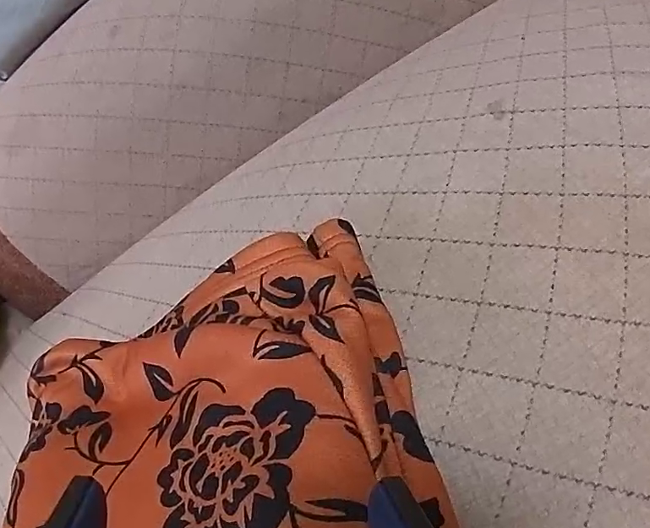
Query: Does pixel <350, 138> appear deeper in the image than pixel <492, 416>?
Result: Yes
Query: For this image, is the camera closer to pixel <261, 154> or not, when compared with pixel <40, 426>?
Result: No
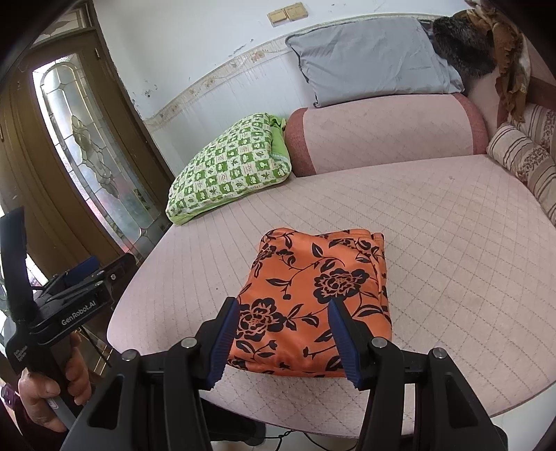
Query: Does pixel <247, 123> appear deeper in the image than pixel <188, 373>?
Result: Yes
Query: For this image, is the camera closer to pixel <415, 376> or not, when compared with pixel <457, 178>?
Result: Yes
